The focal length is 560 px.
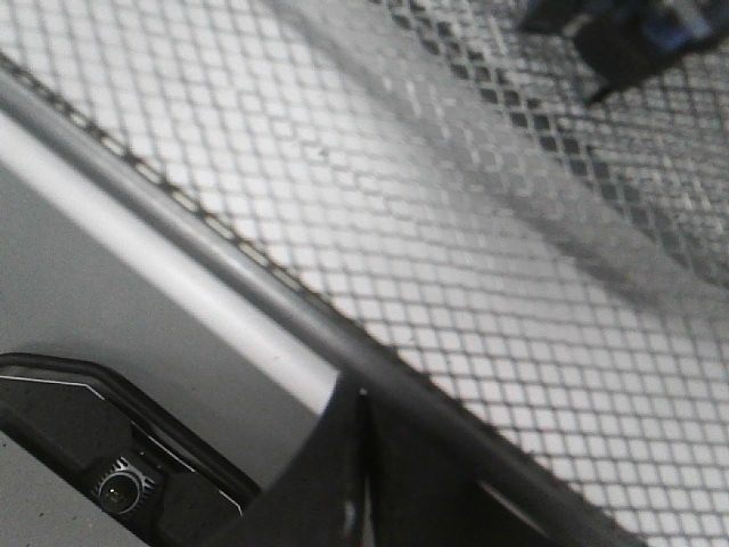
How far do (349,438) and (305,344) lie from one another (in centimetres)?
6.6

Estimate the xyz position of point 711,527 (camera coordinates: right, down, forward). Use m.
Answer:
(0.094, 0.072, 0.153)

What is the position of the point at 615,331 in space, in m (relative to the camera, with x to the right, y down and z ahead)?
(0.074, 0.021, 0.168)

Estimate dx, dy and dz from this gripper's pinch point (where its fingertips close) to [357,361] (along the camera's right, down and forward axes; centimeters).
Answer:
(-0.4, -0.5, 3.1)

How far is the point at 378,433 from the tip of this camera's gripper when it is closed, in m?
0.029

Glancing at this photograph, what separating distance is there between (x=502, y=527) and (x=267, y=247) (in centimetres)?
10.2

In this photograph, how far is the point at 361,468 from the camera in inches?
3.28

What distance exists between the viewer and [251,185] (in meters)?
0.153

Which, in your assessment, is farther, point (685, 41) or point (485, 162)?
point (485, 162)

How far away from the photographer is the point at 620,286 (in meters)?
0.172

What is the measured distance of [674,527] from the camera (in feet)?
0.498

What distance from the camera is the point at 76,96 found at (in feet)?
0.478

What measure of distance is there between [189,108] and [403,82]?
64 mm

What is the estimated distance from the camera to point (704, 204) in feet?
0.599

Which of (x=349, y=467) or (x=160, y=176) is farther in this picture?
(x=160, y=176)

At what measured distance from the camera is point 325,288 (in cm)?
15.1

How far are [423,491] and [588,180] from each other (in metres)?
0.136

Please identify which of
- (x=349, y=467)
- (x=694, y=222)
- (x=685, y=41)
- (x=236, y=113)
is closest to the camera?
(x=349, y=467)

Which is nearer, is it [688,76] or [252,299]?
[252,299]

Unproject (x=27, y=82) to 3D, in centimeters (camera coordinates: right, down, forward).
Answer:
(-8.7, -4.6, 14.4)

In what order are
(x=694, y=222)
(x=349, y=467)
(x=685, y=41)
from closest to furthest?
(x=349, y=467)
(x=685, y=41)
(x=694, y=222)

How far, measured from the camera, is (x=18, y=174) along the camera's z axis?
142 millimetres

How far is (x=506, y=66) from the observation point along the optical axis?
180 mm

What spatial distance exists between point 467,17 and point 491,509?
15.6cm

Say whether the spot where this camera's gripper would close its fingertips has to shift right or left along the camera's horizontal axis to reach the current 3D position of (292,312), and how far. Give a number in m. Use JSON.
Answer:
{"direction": "left", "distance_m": 0.021}

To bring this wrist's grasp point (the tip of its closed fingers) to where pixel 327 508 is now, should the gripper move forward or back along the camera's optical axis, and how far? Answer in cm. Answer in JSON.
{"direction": "back", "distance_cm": 4.9}

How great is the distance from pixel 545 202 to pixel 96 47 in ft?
0.444
